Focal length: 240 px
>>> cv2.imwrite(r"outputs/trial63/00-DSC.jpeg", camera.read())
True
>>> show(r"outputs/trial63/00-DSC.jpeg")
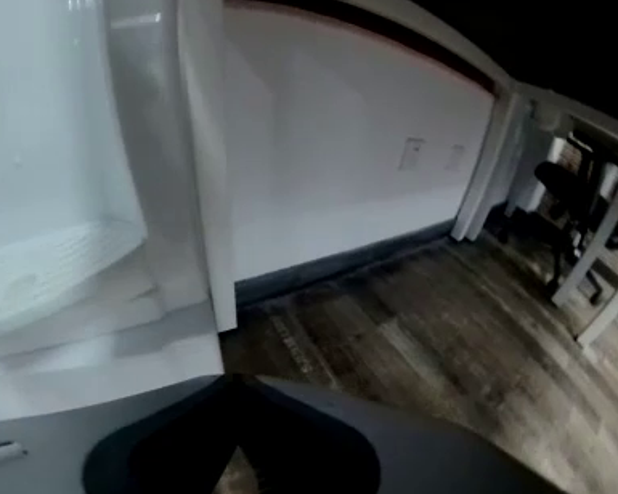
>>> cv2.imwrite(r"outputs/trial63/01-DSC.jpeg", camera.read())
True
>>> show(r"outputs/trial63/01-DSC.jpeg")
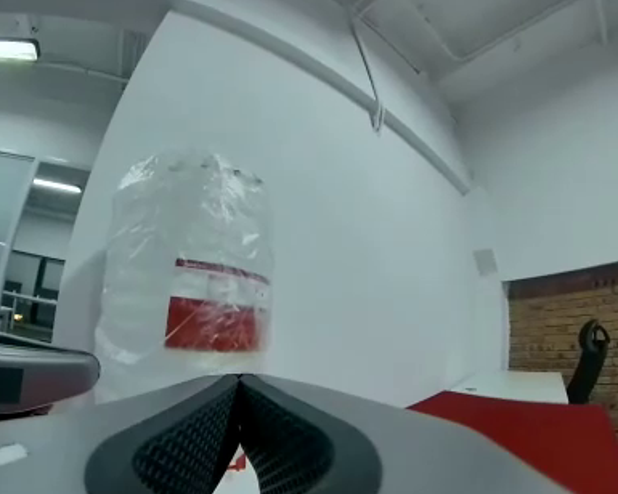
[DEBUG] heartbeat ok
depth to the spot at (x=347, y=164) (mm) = 904
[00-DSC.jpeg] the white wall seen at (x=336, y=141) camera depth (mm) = 496
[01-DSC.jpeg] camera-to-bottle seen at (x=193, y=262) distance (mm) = 233
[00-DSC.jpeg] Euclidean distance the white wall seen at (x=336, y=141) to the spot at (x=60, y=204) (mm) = 492
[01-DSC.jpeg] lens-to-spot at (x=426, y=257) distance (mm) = 1163
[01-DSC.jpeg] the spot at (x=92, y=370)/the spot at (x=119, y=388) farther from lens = spot at (x=119, y=388)
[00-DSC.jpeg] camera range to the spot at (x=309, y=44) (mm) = 354
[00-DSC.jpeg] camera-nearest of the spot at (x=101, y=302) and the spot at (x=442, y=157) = spot at (x=101, y=302)
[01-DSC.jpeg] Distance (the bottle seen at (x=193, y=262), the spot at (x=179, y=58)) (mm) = 705
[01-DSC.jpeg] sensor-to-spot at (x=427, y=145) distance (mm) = 1385
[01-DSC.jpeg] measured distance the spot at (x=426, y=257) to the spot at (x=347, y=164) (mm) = 599
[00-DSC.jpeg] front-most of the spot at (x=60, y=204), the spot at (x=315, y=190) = spot at (x=60, y=204)
